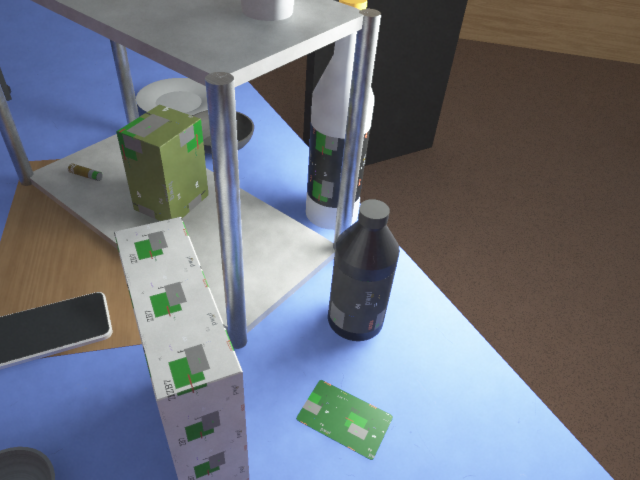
What's the camera depth reading for the box @ (x=164, y=162)? (in mm)
Answer:
The depth is 646 mm.
Is point (x=161, y=334) more than 190 mm from where the picture was taken? Return a boolean.
Answer:
true
Could you figure out which of the bottle @ (x=363, y=274) and point (x=183, y=101) is farther away?
Answer:
Point (x=183, y=101).
farther from camera: point (x=548, y=288) or point (x=58, y=83)?
Answer:
Point (x=548, y=288), it's more distant.
